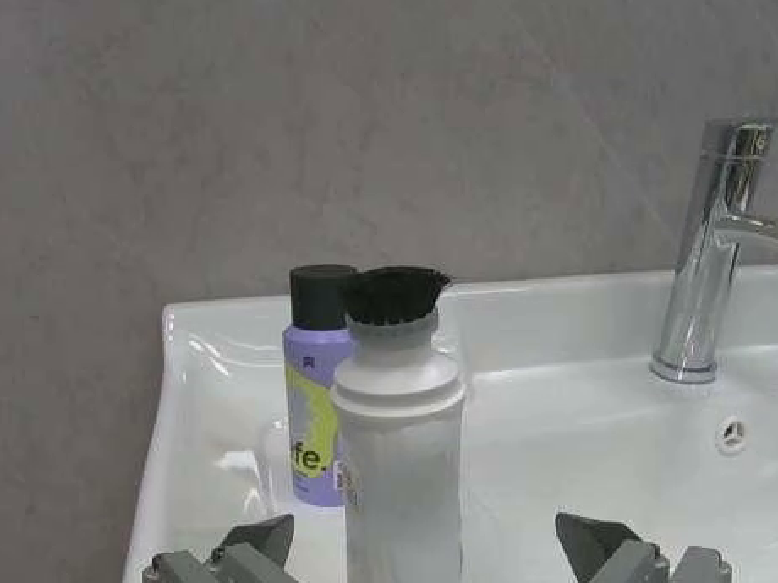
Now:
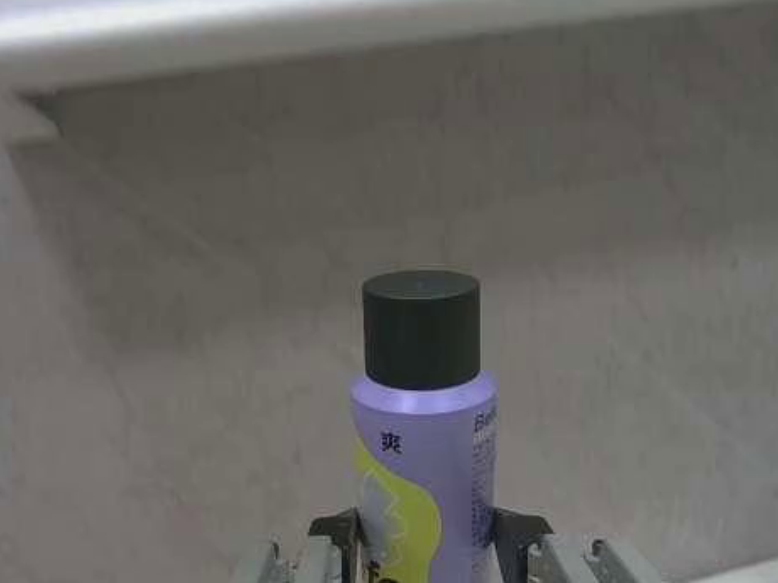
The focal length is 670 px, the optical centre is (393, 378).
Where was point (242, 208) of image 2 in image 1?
out of view
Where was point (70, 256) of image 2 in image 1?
out of view
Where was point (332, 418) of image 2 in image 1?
[245, 38]
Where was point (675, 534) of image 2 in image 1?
[546, 231]
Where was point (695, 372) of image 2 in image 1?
[588, 75]
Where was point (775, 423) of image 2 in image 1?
[649, 143]
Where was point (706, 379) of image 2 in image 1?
[596, 84]
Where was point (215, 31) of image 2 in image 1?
out of view
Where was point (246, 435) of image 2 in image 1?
[158, 36]
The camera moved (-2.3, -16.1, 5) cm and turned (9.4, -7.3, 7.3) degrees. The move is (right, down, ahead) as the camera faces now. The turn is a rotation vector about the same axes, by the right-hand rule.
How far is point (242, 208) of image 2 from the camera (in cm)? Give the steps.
Same point in image 1: out of view, so can't triangulate
Depth by eye ~ 38.9 cm
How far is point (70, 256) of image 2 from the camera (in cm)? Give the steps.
Same point in image 1: out of view, so can't triangulate
Depth by eye ~ 37.7 cm
